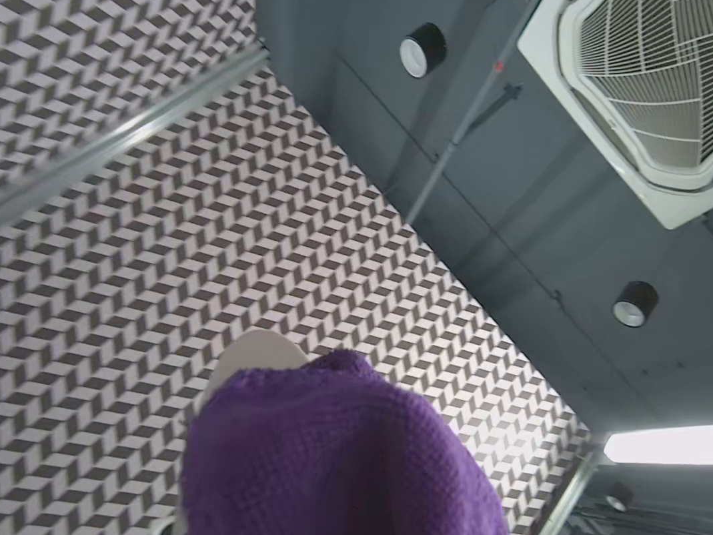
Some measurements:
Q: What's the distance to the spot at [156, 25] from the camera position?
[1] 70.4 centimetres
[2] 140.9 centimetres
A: 1
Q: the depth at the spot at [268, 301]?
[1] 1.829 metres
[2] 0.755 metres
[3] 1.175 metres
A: 2
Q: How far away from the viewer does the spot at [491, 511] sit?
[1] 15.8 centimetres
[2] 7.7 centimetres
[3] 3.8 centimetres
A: 2
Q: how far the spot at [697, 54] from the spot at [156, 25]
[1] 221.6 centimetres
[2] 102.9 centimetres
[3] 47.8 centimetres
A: 2
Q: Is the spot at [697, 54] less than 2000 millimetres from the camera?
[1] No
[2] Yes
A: 2
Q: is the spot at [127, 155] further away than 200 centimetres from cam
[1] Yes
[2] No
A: 2
